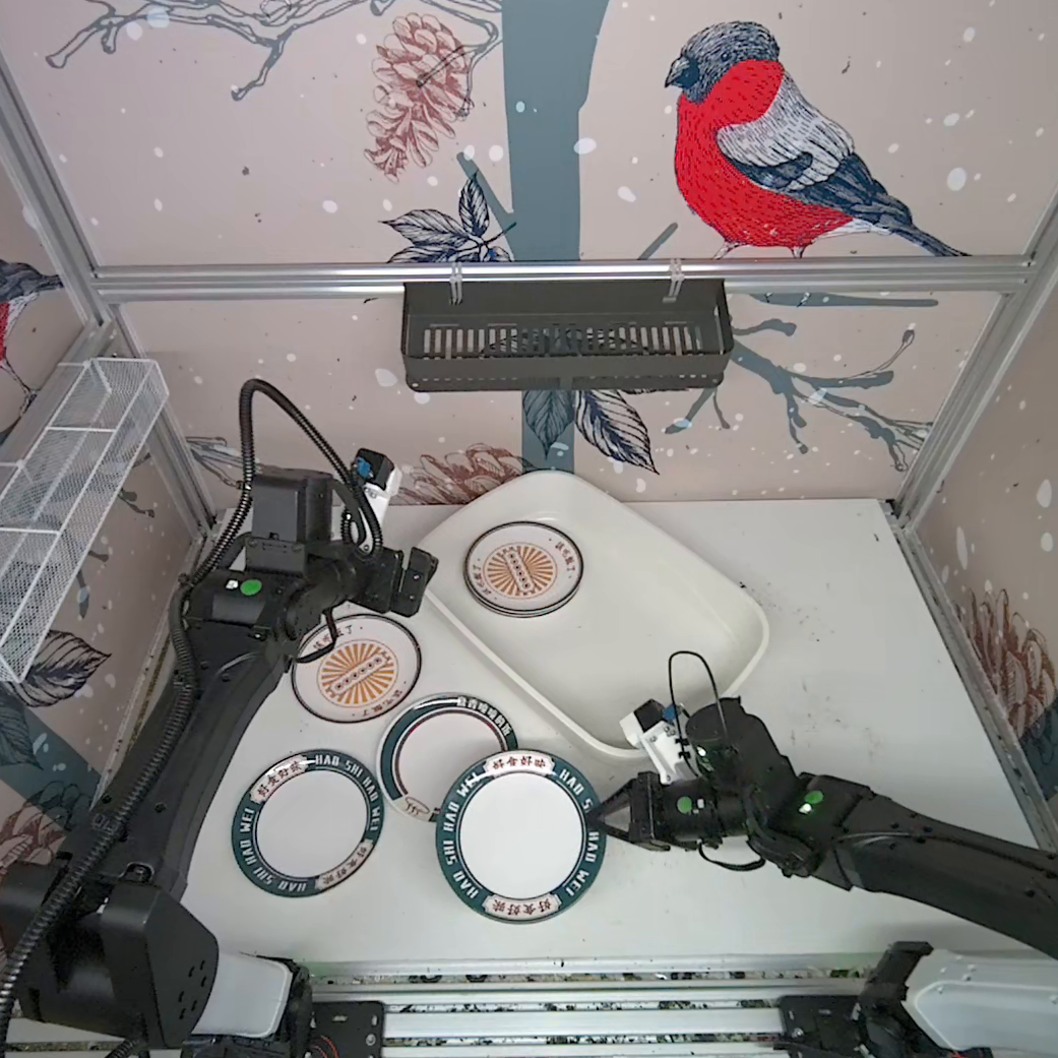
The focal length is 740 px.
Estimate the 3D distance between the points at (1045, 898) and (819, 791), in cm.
18.6
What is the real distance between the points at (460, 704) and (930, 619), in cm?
70.5
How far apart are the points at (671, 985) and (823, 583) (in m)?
0.619
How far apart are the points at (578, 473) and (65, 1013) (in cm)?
95.0
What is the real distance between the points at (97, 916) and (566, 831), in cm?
45.8
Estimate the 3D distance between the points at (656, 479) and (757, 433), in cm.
17.5
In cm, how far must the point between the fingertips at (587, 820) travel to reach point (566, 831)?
2.6
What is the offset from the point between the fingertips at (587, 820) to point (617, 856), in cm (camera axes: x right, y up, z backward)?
4.2, -6.8, -8.0
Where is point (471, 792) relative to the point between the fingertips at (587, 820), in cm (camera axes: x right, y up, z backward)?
-12.7, 2.2, -2.8
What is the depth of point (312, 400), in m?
1.123
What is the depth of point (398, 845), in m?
0.883
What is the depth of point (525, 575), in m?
1.125
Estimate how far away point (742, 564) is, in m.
1.173
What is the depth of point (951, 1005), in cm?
61.9
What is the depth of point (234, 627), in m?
0.531
